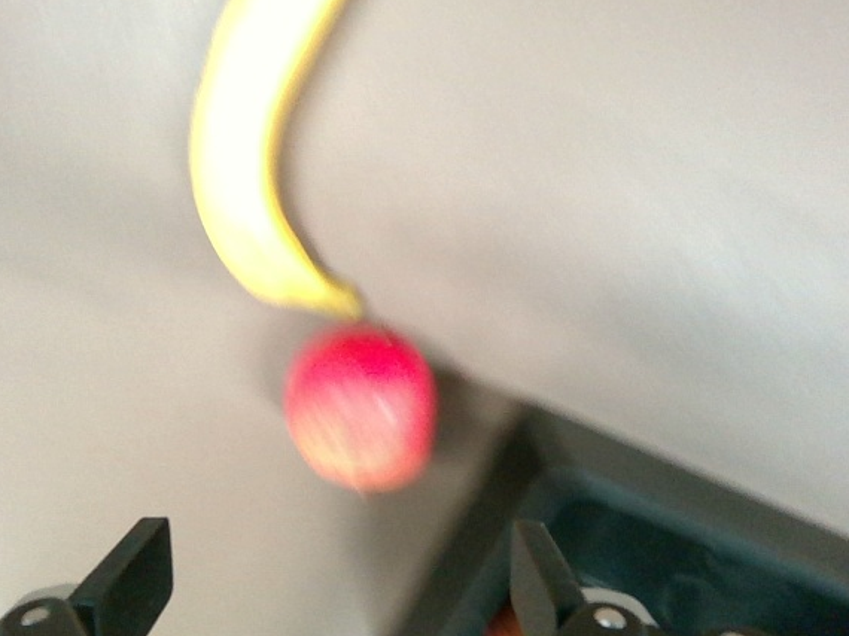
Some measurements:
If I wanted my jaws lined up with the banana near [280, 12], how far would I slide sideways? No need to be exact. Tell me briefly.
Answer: 3 cm to the left, approximately.
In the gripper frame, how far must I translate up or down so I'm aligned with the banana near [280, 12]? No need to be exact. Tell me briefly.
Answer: Looks like 20 cm up.
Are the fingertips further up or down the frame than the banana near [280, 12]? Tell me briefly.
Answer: The fingertips are further down in the frame.
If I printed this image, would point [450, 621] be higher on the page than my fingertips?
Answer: No.
